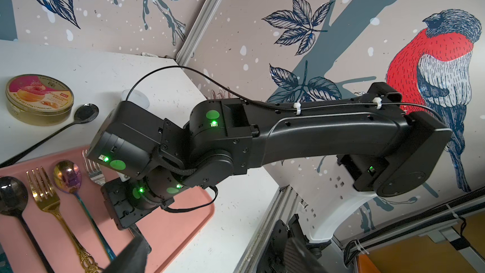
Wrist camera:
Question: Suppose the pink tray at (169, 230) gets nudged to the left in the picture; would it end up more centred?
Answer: no

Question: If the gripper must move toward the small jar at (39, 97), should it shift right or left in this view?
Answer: left

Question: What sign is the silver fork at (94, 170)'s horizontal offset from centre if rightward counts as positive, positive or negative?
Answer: negative

